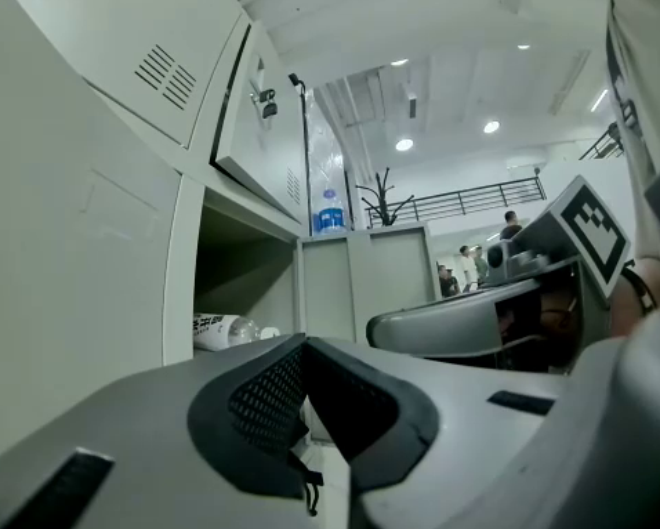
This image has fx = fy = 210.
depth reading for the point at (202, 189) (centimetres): 18
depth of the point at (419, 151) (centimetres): 504
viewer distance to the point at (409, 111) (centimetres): 368
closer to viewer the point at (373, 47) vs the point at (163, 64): point at (163, 64)
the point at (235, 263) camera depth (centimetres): 52
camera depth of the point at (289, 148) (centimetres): 39
